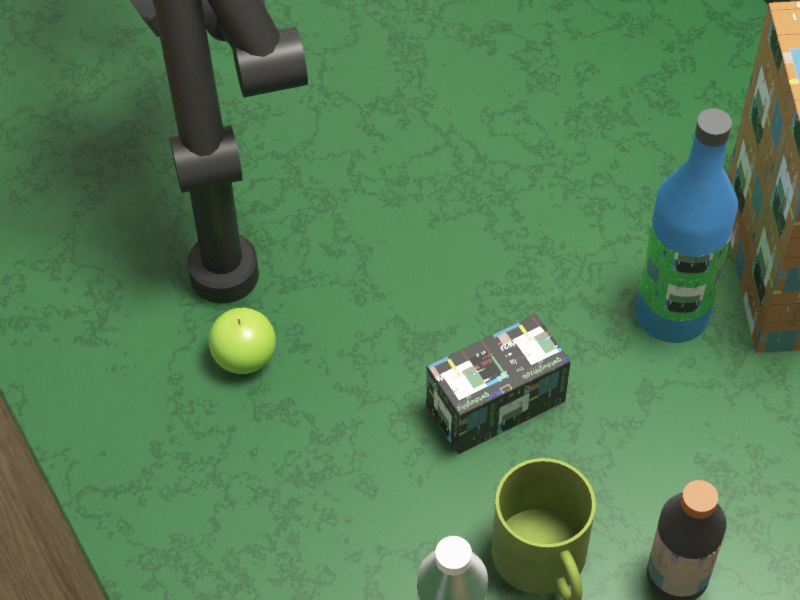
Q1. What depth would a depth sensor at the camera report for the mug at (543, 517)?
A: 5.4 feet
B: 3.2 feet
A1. A

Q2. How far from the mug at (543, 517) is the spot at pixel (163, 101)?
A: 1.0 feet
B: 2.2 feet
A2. B

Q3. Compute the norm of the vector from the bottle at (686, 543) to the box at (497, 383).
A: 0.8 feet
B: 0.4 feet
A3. A

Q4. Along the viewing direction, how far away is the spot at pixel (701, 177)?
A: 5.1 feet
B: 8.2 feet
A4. A

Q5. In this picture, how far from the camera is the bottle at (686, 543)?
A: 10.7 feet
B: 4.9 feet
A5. B

